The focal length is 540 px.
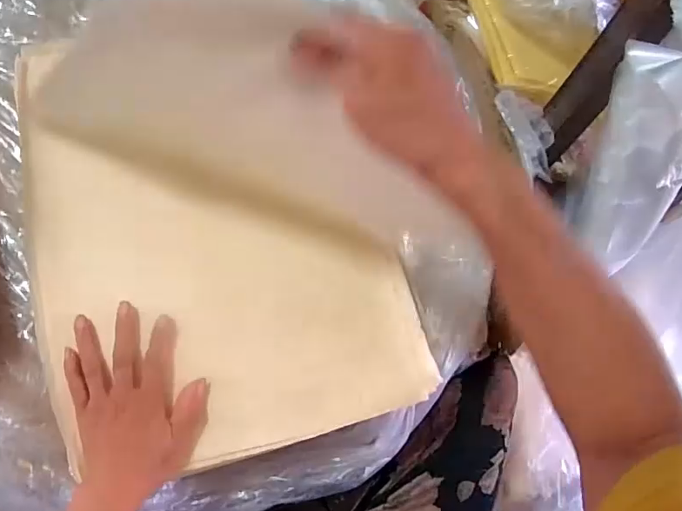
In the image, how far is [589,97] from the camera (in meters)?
0.507

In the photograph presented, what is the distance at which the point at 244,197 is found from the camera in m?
0.497

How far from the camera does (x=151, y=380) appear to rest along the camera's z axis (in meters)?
0.421

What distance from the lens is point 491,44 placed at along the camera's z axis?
2.038ft

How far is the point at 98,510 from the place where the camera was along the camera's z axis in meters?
0.341

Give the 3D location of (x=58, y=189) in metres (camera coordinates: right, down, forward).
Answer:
(-0.261, -0.066, 0.451)

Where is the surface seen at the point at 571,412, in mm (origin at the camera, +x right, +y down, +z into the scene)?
(136, 84, 276)

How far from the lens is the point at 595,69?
0.494 meters

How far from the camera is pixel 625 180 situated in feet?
1.318

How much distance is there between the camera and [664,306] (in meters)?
0.740

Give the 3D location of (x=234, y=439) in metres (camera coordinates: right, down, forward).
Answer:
(-0.087, 0.159, 0.436)

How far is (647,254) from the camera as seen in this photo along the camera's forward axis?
737 millimetres
